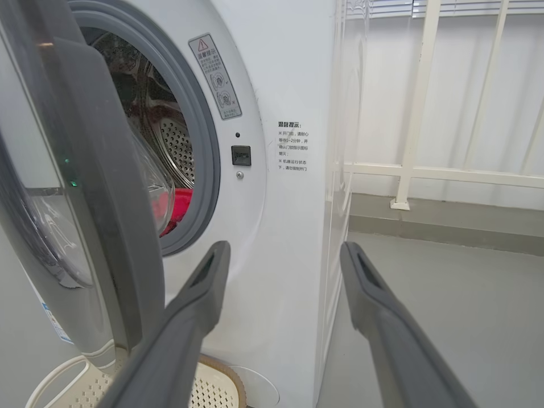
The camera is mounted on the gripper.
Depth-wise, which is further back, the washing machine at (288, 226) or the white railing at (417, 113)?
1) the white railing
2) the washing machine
1
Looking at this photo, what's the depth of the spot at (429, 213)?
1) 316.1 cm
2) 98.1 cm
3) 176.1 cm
2
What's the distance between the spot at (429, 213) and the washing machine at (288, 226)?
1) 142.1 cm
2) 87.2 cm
2
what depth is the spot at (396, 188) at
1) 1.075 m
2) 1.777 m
1
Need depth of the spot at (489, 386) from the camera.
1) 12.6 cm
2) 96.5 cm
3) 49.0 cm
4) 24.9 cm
3
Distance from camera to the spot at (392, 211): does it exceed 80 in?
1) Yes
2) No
2
